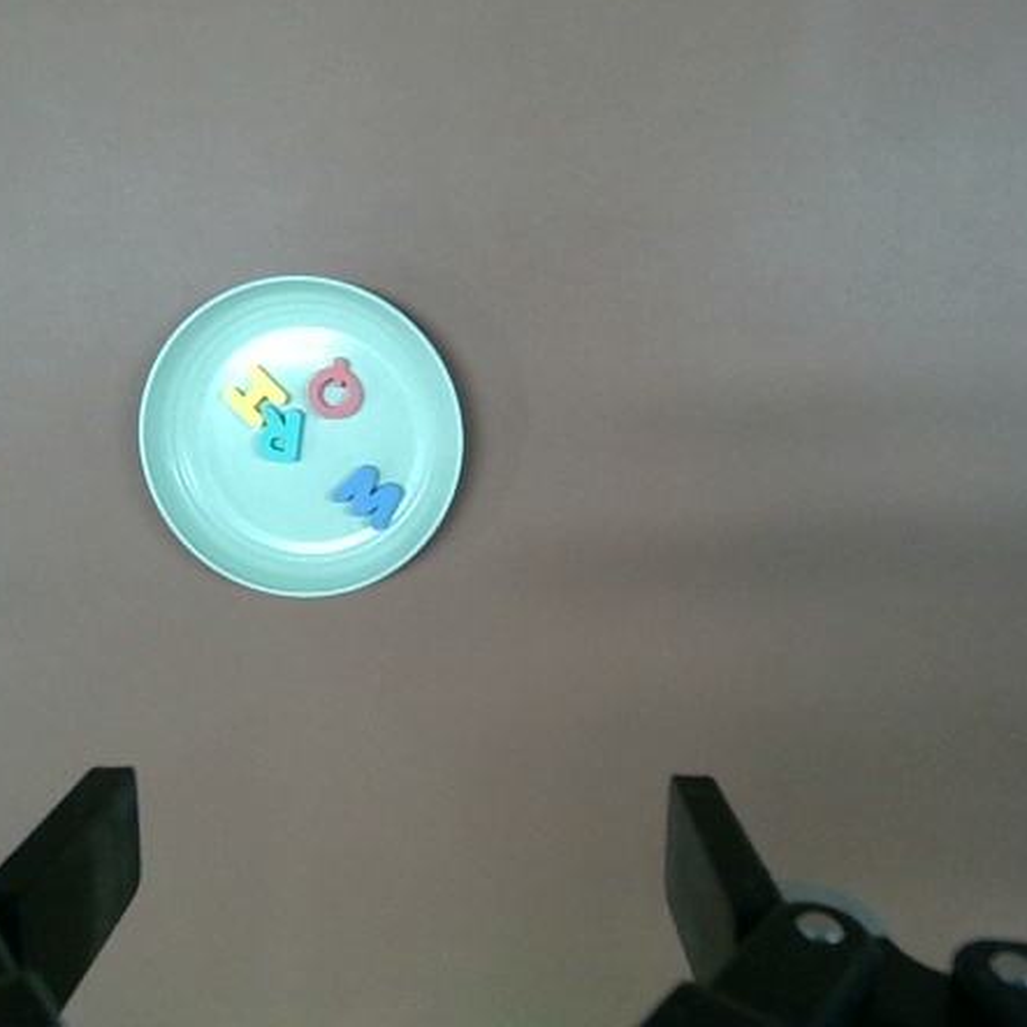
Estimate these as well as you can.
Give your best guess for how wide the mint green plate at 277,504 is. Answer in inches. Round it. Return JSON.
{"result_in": 8}
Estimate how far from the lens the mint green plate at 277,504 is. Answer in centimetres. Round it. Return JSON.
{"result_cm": 58}
